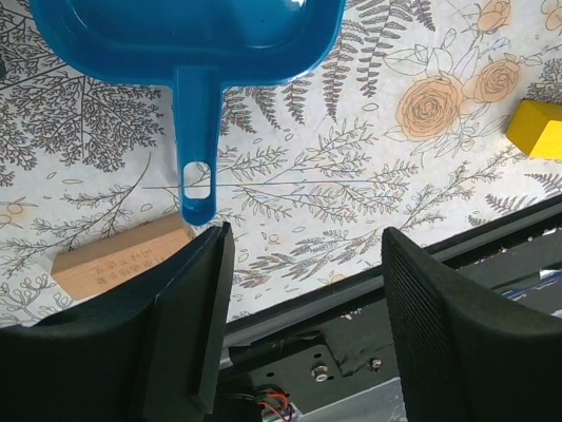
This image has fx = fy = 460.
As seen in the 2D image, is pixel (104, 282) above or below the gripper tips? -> below
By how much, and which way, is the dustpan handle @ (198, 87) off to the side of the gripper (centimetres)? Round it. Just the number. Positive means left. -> +5
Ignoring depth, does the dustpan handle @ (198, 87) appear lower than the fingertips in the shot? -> no
